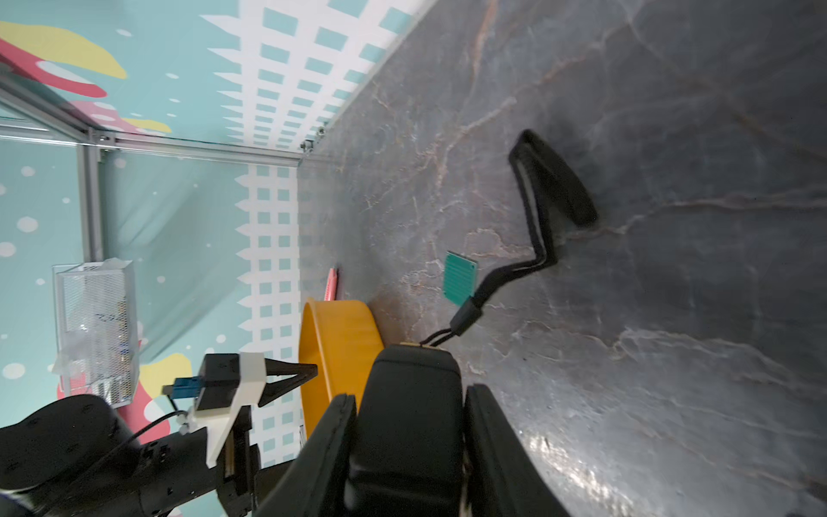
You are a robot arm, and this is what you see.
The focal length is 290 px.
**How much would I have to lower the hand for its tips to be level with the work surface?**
The tips are 0.076 metres up.

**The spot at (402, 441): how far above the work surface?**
It's 0.091 metres up.

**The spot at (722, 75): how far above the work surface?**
Its height is 0.000 metres.

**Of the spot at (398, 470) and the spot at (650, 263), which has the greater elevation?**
It's the spot at (398, 470).

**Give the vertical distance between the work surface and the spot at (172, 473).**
Its height is 0.186 metres.

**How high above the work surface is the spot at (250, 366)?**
It's 0.122 metres up.

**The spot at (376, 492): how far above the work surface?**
Its height is 0.098 metres.

